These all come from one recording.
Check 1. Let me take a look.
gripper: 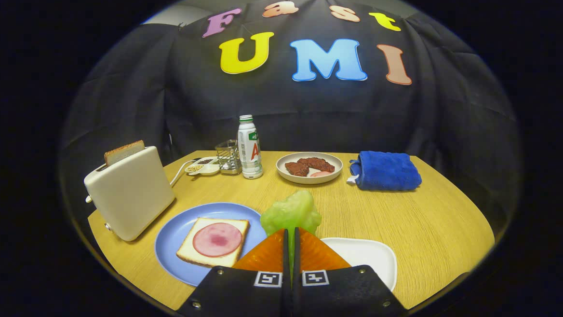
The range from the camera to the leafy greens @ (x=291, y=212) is 0.15 m.
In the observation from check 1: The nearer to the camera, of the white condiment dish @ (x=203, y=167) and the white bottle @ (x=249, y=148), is the white bottle.
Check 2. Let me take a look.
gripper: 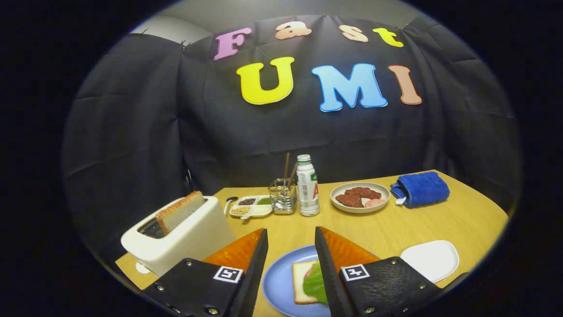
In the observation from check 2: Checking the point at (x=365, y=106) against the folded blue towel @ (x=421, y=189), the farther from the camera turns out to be the point at (x=365, y=106).
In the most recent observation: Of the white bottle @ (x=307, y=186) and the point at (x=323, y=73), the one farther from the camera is the point at (x=323, y=73).
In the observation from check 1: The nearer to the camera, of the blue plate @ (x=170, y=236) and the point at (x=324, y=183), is the blue plate @ (x=170, y=236).
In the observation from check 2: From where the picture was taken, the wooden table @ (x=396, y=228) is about 0.29 m away.
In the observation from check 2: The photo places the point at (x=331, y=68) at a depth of 0.66 m.
